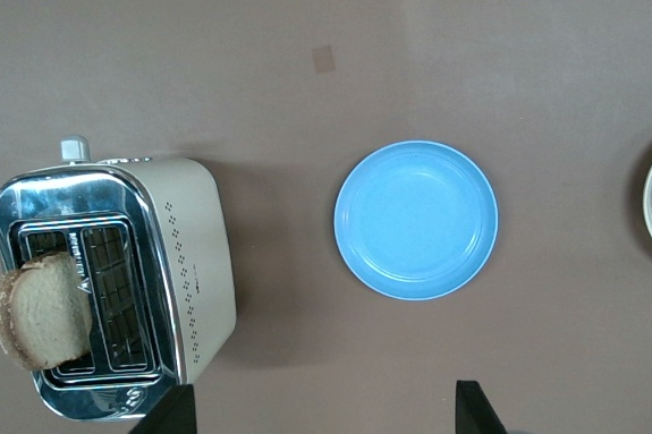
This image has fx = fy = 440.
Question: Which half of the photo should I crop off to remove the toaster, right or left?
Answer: Left.

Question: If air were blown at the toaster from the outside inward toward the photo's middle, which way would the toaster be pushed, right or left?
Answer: Right.

